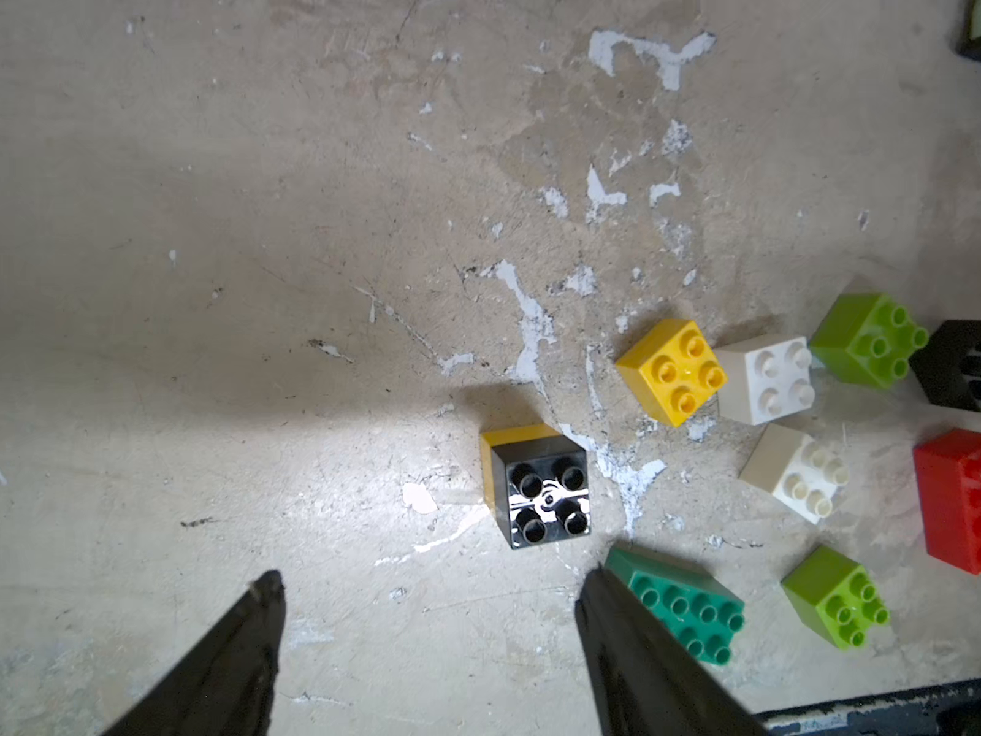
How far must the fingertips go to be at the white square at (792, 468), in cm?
19.2 cm

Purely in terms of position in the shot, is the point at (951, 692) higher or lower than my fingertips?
lower

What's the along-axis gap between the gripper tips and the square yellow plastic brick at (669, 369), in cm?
9.4 cm

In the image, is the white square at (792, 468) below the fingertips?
no

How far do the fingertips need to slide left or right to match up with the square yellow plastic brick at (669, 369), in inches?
3.8 in to the right

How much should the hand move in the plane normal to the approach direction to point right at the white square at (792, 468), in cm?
16.5 cm to the right, 4.2 cm down

